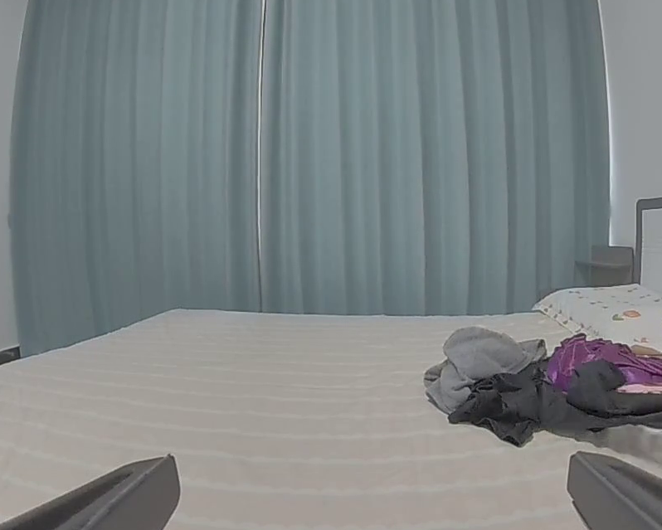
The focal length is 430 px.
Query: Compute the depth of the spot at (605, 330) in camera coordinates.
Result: about 1015 millimeters
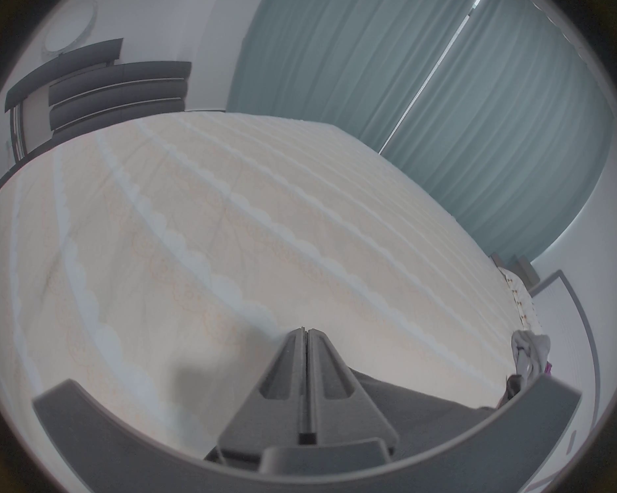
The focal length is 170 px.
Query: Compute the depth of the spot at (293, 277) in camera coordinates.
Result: about 132 millimeters
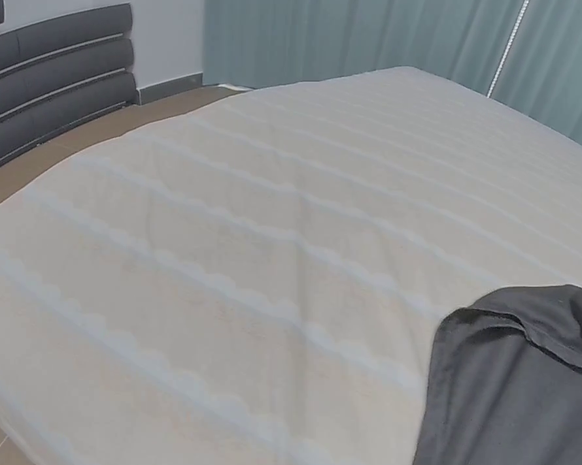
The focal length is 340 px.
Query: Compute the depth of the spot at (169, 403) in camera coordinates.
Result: about 180 millimeters
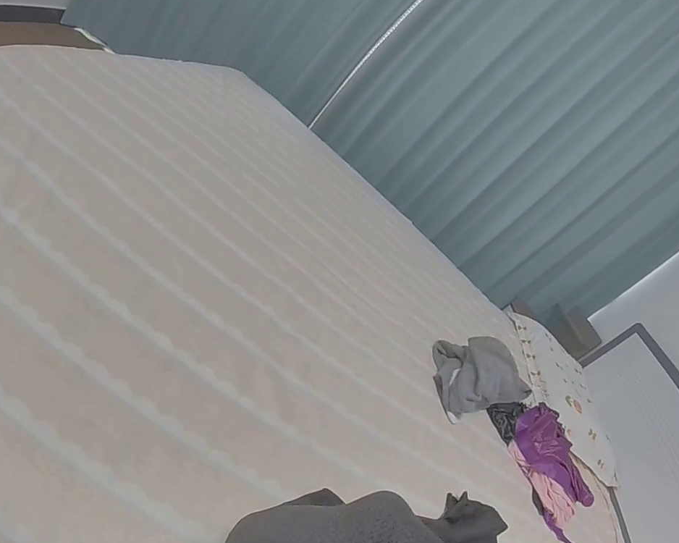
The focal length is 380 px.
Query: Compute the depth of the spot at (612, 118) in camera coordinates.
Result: about 1399 millimeters
